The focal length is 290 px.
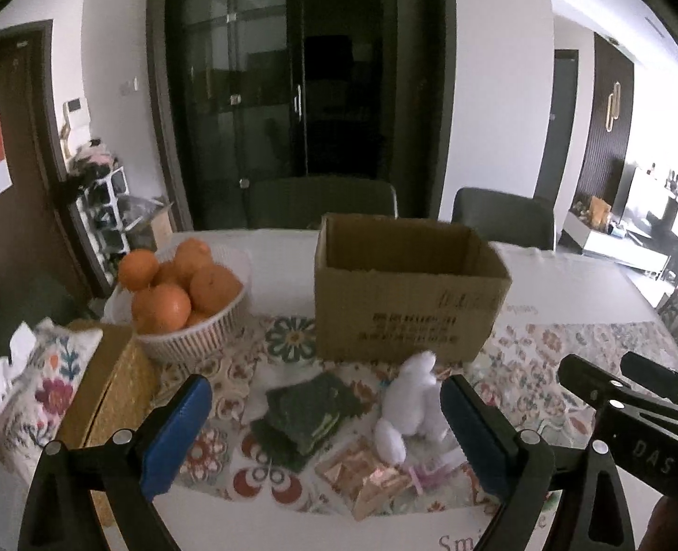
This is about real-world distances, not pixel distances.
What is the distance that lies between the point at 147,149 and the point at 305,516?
181.2 cm

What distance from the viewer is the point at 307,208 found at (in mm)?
686

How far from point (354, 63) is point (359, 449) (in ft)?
5.268

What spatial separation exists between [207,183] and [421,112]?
1301 mm

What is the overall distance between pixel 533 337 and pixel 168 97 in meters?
1.851

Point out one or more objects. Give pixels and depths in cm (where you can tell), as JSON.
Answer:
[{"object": "white plush toy", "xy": [411, 407], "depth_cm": 27.9}, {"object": "open cardboard box", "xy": [403, 291], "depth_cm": 30.4}, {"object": "yellow box", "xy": [104, 396], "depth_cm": 22.0}, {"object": "floral tissue cover", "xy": [42, 391]}, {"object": "folded dark green cloth", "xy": [312, 411], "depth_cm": 29.6}]

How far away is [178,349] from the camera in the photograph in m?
0.342

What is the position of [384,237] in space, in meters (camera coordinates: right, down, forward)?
(0.068, -0.058, 0.424)

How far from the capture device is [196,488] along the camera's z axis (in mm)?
226

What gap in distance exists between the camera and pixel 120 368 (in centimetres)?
25.6

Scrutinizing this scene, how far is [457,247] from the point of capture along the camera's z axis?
1.396 feet

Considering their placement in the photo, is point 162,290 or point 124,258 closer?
point 162,290

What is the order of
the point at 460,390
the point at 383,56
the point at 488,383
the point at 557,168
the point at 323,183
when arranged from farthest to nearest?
the point at 557,168 → the point at 383,56 → the point at 323,183 → the point at 488,383 → the point at 460,390

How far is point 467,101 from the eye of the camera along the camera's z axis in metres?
1.125

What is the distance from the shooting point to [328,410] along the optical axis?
0.303m

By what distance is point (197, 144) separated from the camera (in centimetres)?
140.6

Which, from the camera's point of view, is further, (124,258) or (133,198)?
(133,198)

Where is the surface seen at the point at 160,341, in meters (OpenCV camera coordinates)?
(-0.232, 0.082, 0.316)
